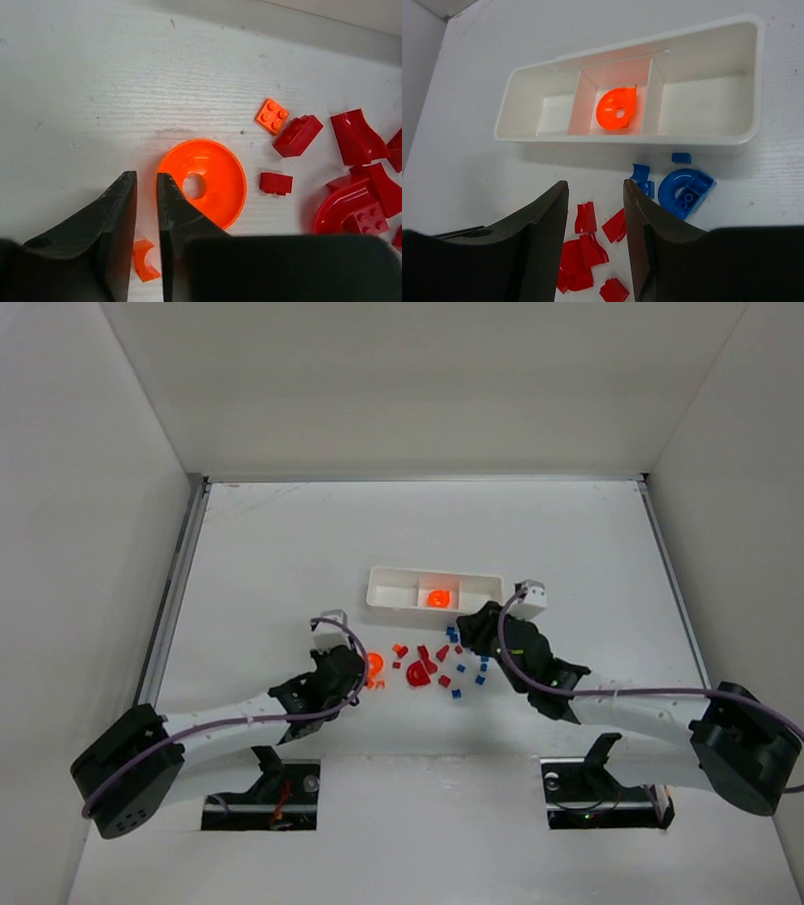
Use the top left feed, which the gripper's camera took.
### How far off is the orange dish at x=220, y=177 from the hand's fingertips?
about 1.9 in

